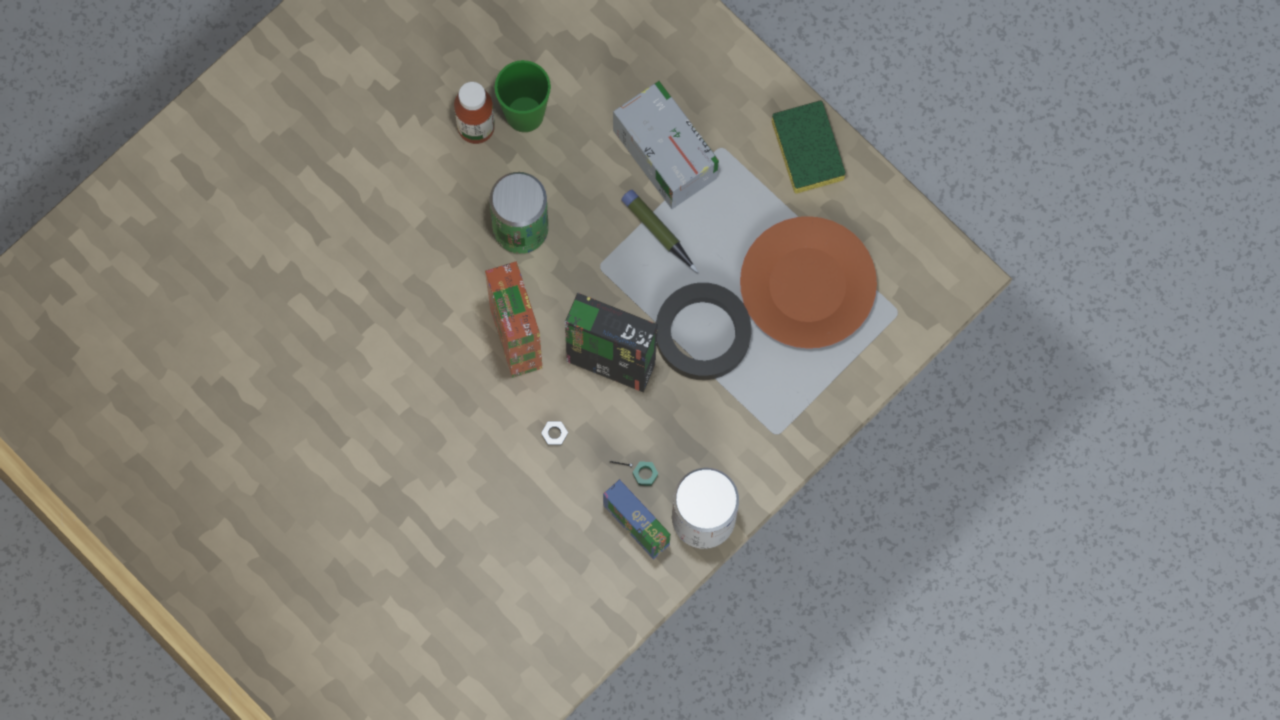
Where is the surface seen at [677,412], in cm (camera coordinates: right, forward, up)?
(4.4, 367.2, -6.1)

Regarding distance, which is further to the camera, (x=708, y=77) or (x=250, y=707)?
(x=708, y=77)

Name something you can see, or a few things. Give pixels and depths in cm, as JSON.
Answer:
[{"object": "can", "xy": [705, 507], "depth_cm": 353.3}]

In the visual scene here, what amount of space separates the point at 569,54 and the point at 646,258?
0.889ft

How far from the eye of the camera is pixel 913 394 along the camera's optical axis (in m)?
4.447

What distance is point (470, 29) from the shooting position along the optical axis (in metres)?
3.783

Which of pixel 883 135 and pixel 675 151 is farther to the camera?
pixel 883 135

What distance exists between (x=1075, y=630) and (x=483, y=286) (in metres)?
1.130

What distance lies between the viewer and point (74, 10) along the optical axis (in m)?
4.572

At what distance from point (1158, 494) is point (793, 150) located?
98.5 cm

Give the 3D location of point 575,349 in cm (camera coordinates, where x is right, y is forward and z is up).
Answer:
(-7.4, 360.7, 1.2)

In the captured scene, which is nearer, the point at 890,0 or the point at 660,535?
the point at 660,535

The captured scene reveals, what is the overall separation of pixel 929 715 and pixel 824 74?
0.940 meters

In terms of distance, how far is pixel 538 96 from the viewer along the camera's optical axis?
3.738m

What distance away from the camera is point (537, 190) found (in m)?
3.608

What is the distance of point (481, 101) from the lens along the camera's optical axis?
3637 mm

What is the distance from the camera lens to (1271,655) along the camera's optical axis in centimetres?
436.3

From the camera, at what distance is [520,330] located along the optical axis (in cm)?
351.4
